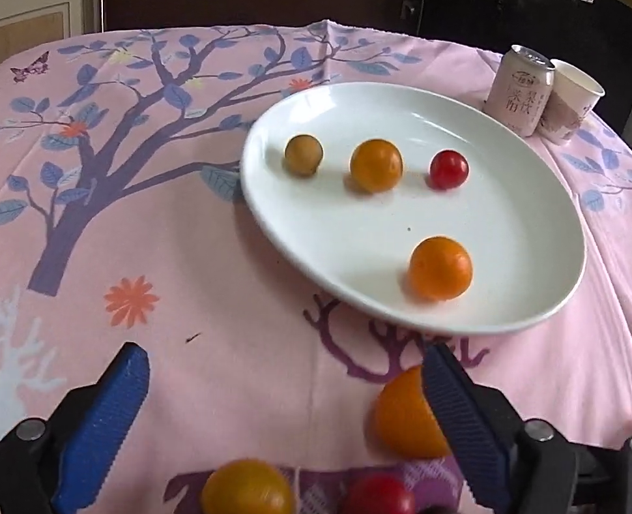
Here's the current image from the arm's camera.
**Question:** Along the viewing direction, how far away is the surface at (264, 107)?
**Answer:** 359 mm

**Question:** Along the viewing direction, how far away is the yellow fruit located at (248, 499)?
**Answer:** 129 mm

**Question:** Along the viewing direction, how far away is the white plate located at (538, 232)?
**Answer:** 279 mm

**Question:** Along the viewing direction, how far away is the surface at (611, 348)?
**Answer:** 230 mm

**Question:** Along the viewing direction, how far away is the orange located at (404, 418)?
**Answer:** 158 mm

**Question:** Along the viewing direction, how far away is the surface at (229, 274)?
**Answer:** 230 mm

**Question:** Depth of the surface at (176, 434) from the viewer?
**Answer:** 169 mm

